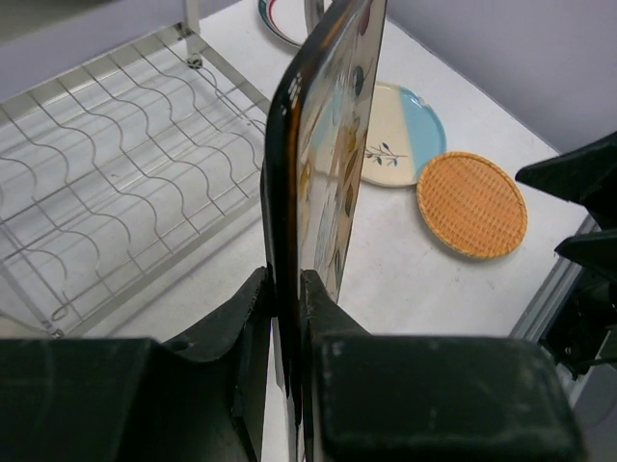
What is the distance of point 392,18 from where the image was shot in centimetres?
77.9

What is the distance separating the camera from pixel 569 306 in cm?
53.4

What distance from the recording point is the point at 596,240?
23.7 cm

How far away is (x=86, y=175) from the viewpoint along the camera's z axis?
0.498 metres

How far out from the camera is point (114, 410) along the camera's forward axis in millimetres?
33

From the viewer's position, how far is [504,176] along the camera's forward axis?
597 millimetres

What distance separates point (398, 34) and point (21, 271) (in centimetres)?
72.8

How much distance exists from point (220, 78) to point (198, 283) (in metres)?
0.338

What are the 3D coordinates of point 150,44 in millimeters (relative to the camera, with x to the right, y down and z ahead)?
(-217, -274, 540)

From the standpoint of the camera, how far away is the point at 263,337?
11.0 cm

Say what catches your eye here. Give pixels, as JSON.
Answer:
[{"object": "plate", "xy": [334, 125]}]

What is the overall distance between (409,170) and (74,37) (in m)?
0.525

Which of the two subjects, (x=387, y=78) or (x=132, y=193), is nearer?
(x=132, y=193)

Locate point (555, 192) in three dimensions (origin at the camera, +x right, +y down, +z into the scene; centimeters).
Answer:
(21.5, -3.6, 31.7)

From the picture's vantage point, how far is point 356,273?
1.681 ft

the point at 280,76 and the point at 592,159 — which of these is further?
the point at 280,76

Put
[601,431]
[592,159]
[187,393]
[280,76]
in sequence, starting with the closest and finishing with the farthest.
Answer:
[187,393] → [592,159] → [601,431] → [280,76]

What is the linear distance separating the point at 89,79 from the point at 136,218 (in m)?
0.203
